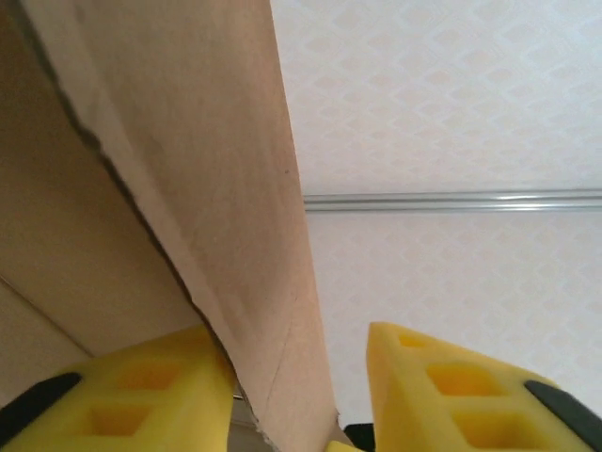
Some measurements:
In camera terms, does the TCP go up or down to point at the cardboard at x=174, y=85? -> up
In order to align with the cardboard at x=174, y=85, should the arm translate left or right? -> left
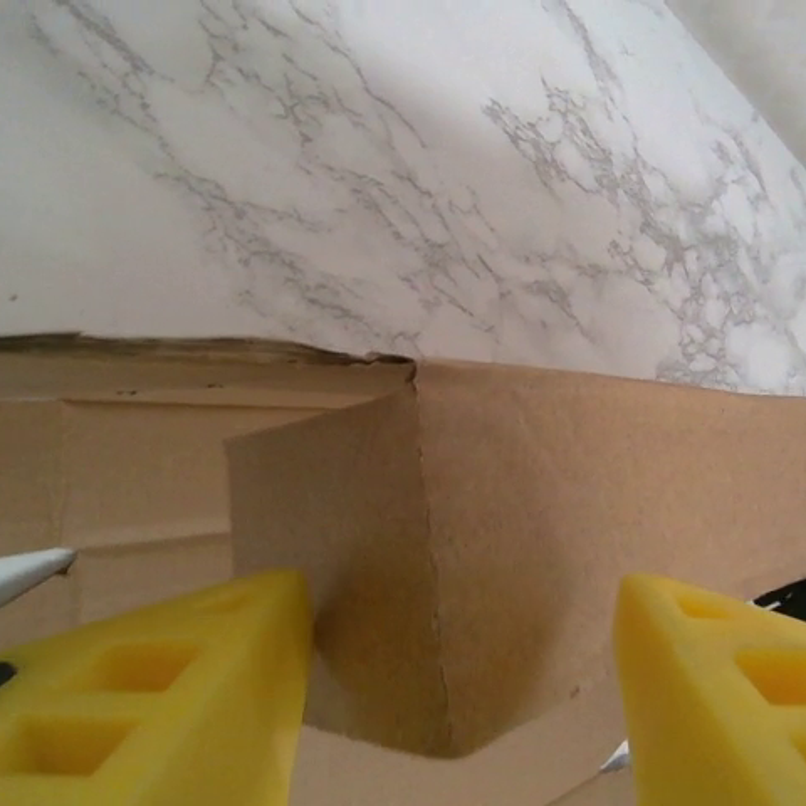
In camera terms, does the TCP go up or down to point at the brown cardboard paper box at x=464, y=511? -> up
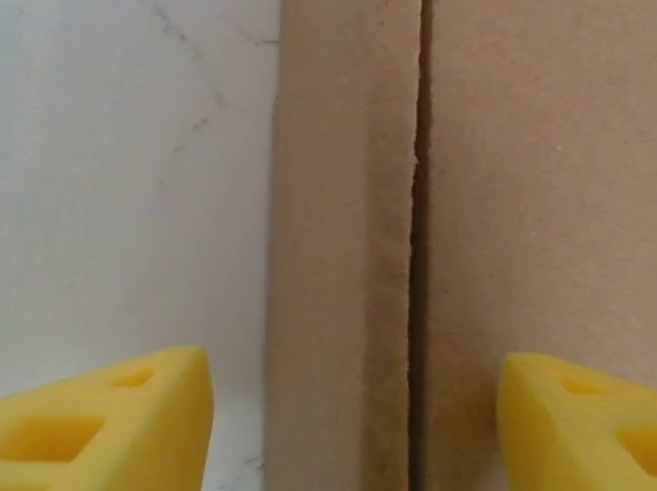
In camera terms, does the TCP go up or down to point at the brown cardboard paper box at x=604, y=38? -> up
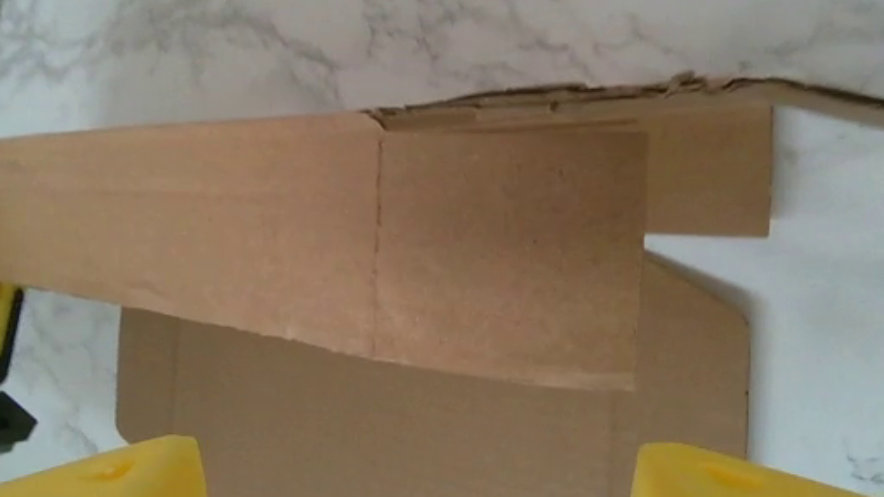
In camera terms, does the TCP go up or down to point at the cardboard at x=474, y=494? -> down
